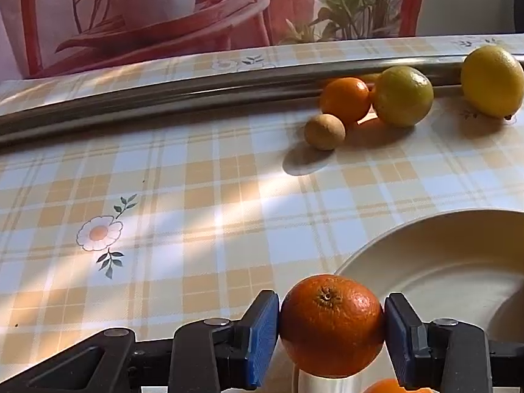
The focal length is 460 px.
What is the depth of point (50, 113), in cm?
32.6
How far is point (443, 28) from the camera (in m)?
1.467
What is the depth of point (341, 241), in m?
0.257
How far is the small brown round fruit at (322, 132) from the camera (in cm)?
31.4
